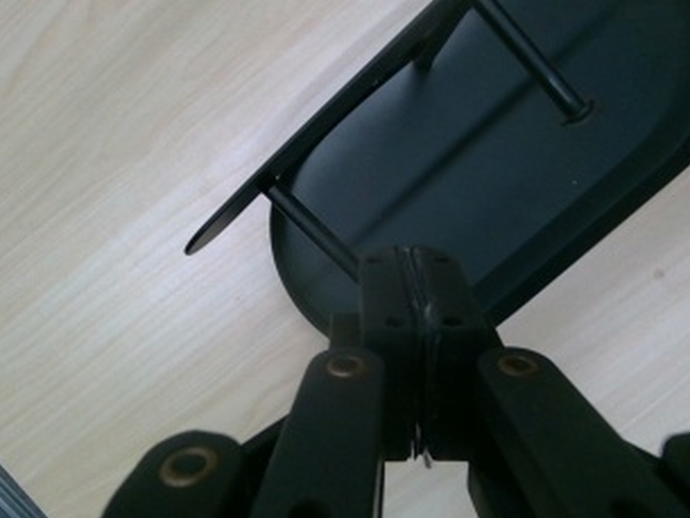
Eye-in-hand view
* **estimated 3D distance, the surface at (548, 139) to the surface at (152, 152):** 0.237 meters
* **Euclidean the surface at (277, 14)–the surface at (132, 26):** 0.085 meters
* **the surface at (152, 152) distance from lens:** 0.297 meters
* **z offset the surface at (277, 14) from the surface at (369, 313):** 0.200 meters
* **estimated 3D distance, the surface at (48, 369) to the surface at (369, 313):** 0.304 meters
* **distance camera to the surface at (132, 26):** 0.289 meters
